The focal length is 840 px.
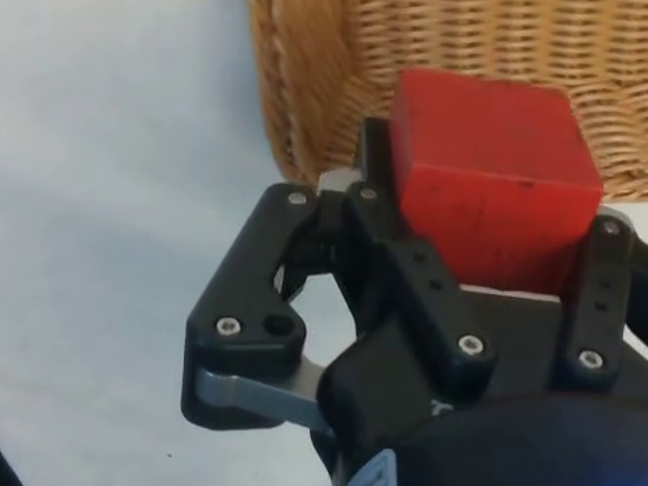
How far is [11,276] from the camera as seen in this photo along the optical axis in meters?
0.50

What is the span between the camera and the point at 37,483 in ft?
2.14

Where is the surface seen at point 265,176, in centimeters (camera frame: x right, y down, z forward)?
(-3.0, -3.5, 44.2)

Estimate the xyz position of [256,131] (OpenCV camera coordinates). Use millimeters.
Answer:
(-34, -55, 424)

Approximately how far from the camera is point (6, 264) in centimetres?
49.6

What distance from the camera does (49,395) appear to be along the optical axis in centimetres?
57.7

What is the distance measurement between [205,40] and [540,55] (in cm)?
15.2

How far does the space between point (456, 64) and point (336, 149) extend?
0.07m

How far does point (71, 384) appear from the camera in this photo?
1.863 ft

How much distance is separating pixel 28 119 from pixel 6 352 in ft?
0.61

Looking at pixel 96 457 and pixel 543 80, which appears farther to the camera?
pixel 96 457

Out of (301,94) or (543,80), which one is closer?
(301,94)

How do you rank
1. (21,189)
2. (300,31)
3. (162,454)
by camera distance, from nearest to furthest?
(300,31)
(21,189)
(162,454)

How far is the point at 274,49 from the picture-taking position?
322 millimetres

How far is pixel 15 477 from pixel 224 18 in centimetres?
42.6

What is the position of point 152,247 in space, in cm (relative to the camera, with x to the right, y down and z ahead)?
(-9.7, 0.3, 48.1)

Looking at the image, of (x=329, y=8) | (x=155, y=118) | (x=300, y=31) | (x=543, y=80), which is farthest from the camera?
(x=155, y=118)

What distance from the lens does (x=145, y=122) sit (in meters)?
0.42

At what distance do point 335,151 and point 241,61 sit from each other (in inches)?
2.75

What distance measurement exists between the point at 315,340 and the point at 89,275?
0.14 meters

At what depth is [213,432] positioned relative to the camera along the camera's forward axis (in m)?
0.60

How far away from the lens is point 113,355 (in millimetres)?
546
